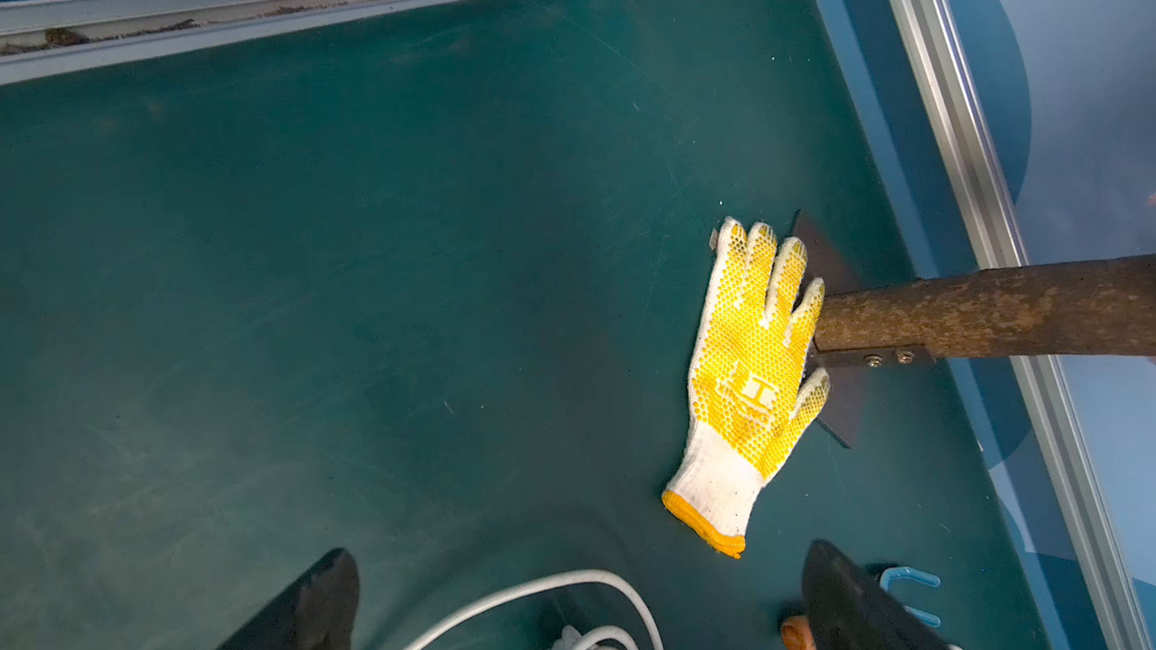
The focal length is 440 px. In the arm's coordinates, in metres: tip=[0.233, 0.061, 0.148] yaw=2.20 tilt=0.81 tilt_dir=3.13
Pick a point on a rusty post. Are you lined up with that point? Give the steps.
Rusty post: pixel (1017, 309)
Where the gripper would land if lowered straight down: (427, 456)
Offset right in the image: about 0.304 m
Offset up in the image: about 0.069 m
Image right, in the arm's axes = (cos(yaw), sin(yaw)) = (cos(2.20), sin(2.20)) = (-0.589, 0.808)
Image up, in the arm's axes = (-sin(yaw), cos(yaw)) = (-0.808, -0.589)
Move = offset right * image right + offset up * image up = 0.304 * (-0.589, 0.808) + 0.069 * (-0.808, -0.589) = (-0.235, 0.205) m
Goal = tip + move = (0.233, 0.061) + (-0.235, 0.205) = (-0.002, 0.266) m
Length of the move = sqrt((-0.235)^2 + 0.205^2) = 0.312 m
Lined up (within 0.02 m)? 0.312 >= 0.02, so no
